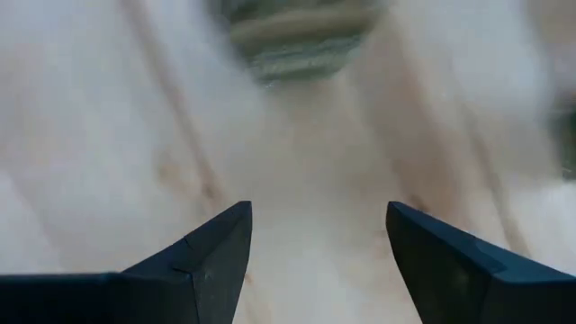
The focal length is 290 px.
Tell me the distance from the viewpoint to the point at column 285, row 31. -> 14.0 centimetres
Compute the depth of the point at column 505, row 173 in camera coordinates. -> 14.9 centimetres
How far is the point at column 285, row 31 from the point at column 202, row 94? -> 5.1 centimetres
How far does the point at column 257, row 275 sit from the point at column 472, row 77? -> 14.9 centimetres
For this image, determine the depth of the point at column 472, row 77. -> 14.3 centimetres
What is the direct line distance between the point at column 158, row 34 and the point at column 297, row 233? -> 12.0 centimetres
How much distance separates the camera from the point at column 202, row 94? -> 14.4 centimetres
From this vantage point, how far off is the point at column 297, row 233? -> 15.3 centimetres
